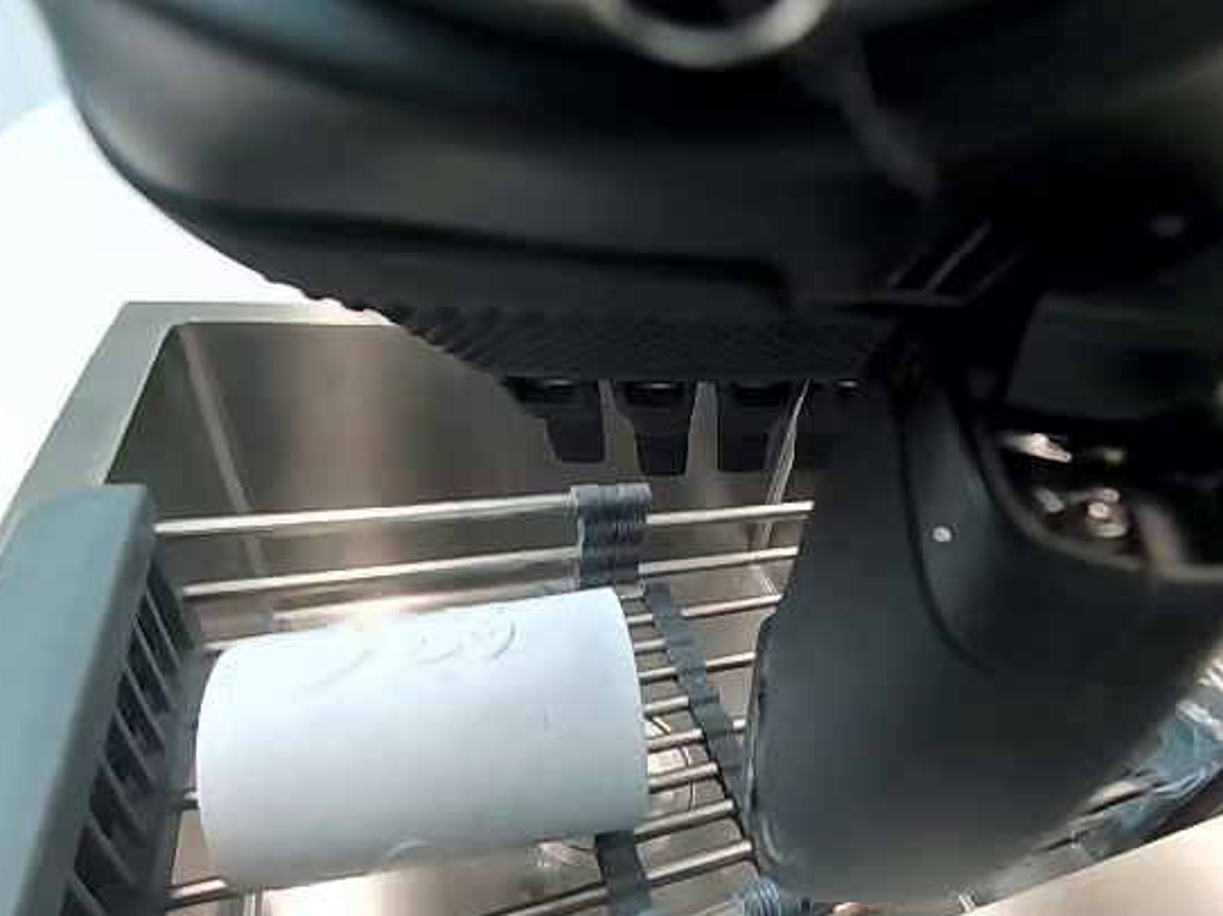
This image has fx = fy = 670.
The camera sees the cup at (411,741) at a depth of 18.6 centimetres.
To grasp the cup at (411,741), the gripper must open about 7.2 centimetres.
